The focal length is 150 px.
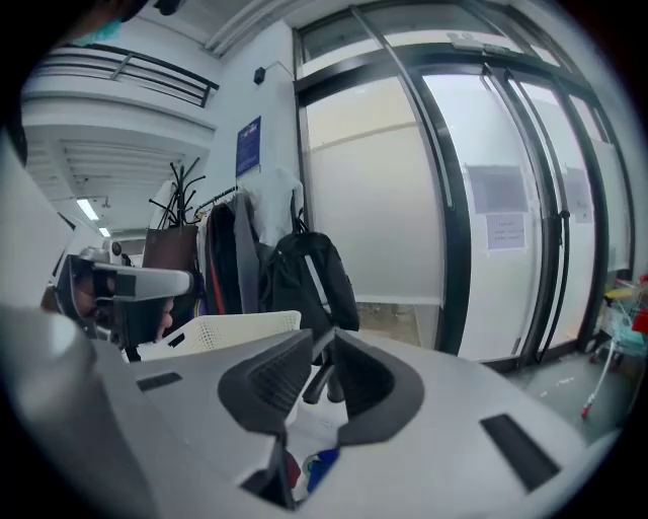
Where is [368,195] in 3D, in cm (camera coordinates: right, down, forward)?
(30.9, -42.2, 96.7)

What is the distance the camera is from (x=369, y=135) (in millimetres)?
907

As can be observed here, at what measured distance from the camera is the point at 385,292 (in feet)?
3.286

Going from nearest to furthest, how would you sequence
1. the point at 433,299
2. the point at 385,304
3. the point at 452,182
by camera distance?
the point at 452,182 → the point at 433,299 → the point at 385,304

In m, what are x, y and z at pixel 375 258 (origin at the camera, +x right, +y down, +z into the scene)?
(0.359, 0.009, 1.004)

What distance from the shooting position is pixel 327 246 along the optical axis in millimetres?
642

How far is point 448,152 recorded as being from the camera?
64.9 centimetres

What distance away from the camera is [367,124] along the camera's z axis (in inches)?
35.39

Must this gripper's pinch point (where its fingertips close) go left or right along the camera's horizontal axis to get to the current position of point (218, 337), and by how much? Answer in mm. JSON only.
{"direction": "left", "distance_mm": 334}

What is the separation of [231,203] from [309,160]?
0.765 meters

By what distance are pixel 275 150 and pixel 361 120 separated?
0.701 metres

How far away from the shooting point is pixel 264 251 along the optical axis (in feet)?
2.348

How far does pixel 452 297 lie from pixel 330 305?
77.7cm

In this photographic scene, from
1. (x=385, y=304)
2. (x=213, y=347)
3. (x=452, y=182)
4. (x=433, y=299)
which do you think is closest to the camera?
(x=213, y=347)

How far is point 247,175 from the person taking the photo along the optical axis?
38.39 inches

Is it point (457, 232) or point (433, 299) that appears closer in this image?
point (457, 232)

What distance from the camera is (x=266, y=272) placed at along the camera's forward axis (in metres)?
0.665

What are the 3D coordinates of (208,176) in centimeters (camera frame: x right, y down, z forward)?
(-121.8, -86.3, 129.9)

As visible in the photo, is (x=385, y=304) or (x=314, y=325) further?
(x=385, y=304)

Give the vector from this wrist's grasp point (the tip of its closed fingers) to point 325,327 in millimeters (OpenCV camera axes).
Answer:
(19, 200, 416)

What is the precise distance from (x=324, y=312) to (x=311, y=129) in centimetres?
144.5

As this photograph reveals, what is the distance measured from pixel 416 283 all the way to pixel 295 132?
1454mm

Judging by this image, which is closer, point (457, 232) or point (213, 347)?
point (213, 347)

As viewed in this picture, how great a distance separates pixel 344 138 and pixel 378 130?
0.256 meters

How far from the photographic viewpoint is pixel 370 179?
94.8cm

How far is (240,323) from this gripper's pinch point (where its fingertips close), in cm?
41.2

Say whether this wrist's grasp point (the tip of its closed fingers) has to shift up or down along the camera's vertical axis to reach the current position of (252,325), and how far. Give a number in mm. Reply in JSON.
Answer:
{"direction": "down", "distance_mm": 149}
